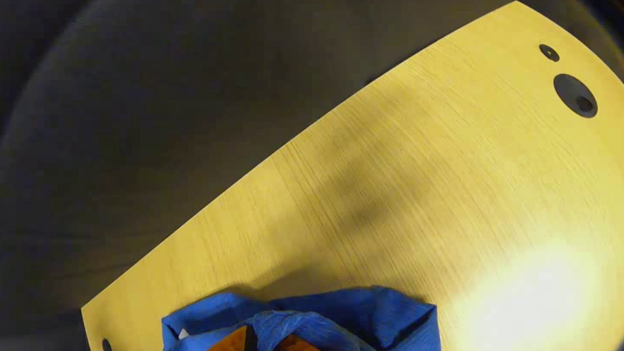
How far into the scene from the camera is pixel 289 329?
0.376 ft

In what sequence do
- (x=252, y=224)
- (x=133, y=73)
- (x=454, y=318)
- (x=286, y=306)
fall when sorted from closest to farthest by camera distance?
1. (x=133, y=73)
2. (x=454, y=318)
3. (x=286, y=306)
4. (x=252, y=224)

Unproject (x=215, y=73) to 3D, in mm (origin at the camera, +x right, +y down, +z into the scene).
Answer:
(-56, -73, 153)

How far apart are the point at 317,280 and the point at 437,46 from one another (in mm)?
292

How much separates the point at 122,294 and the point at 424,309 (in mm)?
465

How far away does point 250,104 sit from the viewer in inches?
7.78

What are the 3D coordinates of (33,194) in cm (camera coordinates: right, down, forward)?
(-20.4, 0.7, 12.7)

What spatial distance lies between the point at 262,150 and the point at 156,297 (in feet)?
0.93

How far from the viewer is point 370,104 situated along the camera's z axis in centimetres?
25.8

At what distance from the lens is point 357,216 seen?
0.759ft

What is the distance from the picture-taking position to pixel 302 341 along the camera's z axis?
0.11 metres

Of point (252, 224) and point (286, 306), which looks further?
point (252, 224)

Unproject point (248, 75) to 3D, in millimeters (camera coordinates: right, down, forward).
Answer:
(-38, -77, 170)

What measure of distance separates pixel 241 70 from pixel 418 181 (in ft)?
0.54

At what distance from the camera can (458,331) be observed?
0.16 metres

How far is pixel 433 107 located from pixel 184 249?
336 millimetres

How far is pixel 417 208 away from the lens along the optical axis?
21.2cm

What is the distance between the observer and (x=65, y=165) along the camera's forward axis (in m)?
0.13

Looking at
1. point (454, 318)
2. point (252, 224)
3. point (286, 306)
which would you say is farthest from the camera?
point (252, 224)

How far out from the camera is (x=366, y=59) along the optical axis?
0.723 ft

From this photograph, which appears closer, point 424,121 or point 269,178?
point 424,121

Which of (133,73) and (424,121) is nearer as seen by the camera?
(133,73)

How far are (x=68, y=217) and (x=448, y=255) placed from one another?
326 mm
